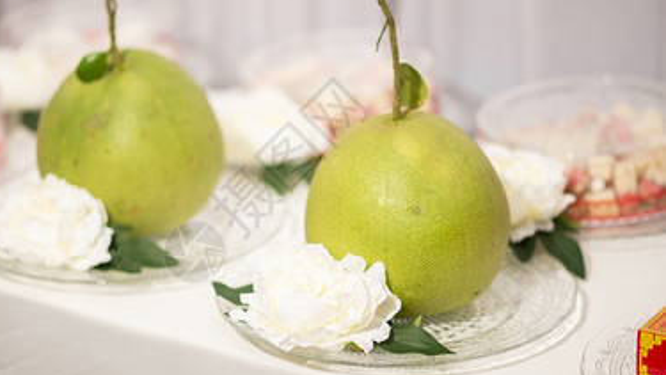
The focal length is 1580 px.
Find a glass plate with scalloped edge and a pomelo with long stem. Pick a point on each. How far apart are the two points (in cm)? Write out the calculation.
Glass plate with scalloped edge: at (466, 329), depth ~ 114.7 cm
Pomelo with long stem: at (412, 199), depth ~ 109.6 cm
Gap across the image ~ 10.4 cm
Depth gap = 114.7 - 109.6 = 5.1 cm
Straight-line distance = sqrt(gap across the image**2 + depth gap**2) = sqrt(10.4**2 + 5.1**2) = 11.6 cm
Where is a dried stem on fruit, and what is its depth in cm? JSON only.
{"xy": [391, 36], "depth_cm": 108.6}
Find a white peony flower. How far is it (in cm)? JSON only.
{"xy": [320, 301], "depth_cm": 108.3}
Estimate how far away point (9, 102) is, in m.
1.63
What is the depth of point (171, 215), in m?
1.28
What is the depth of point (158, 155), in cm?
124.2
